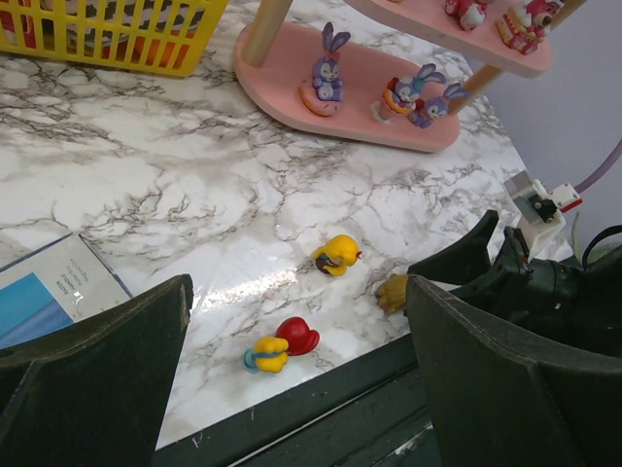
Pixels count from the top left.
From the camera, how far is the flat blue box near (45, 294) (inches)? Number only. 11.0
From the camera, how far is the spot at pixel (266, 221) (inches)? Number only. 16.9
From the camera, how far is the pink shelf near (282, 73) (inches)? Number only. 19.3
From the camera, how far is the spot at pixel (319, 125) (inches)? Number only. 19.2
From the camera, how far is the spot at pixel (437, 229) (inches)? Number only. 22.1
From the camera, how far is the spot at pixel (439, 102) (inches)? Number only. 21.6
